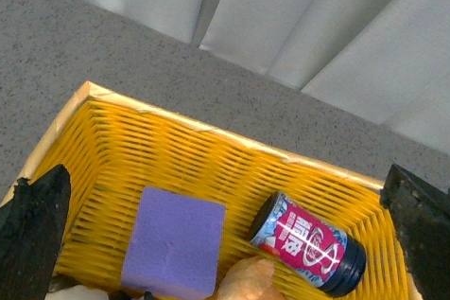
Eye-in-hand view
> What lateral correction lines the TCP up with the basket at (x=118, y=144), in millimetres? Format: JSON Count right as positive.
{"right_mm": -69}
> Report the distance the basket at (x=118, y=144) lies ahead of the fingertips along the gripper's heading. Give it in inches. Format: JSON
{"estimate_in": 7.1}
